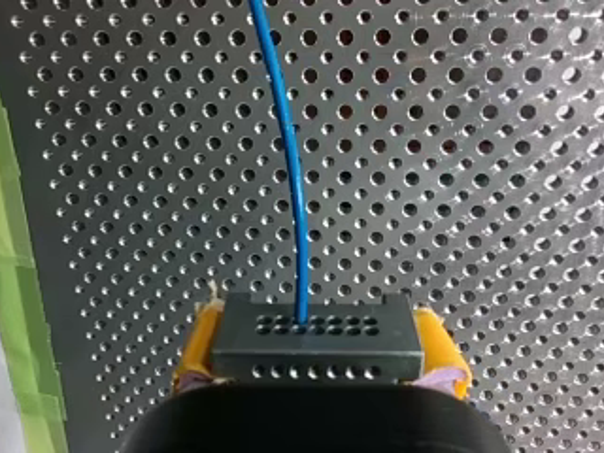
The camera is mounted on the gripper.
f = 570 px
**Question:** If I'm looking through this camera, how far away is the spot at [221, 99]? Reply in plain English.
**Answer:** The camera sees the spot at [221, 99] at a depth of 33.8 cm.

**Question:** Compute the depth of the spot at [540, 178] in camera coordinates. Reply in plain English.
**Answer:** The camera depth at the spot at [540, 178] is 33.0 cm.

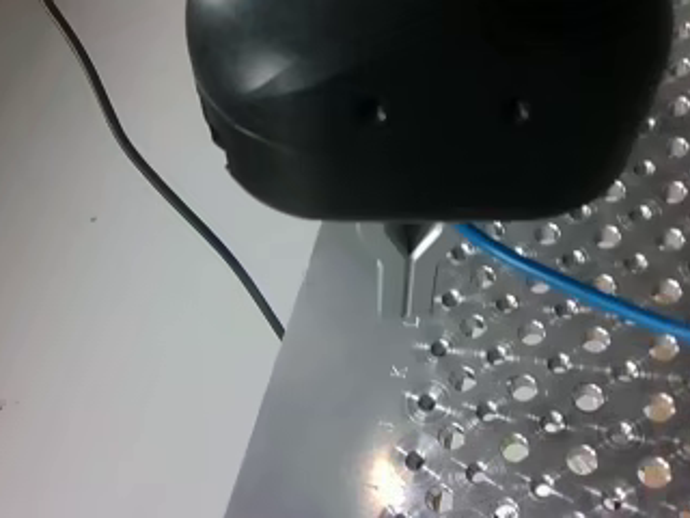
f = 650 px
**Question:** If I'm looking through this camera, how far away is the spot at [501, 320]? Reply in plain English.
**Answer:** The camera sees the spot at [501, 320] at a depth of 23.0 cm.

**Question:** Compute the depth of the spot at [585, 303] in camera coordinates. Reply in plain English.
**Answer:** The camera depth at the spot at [585, 303] is 22.1 cm.

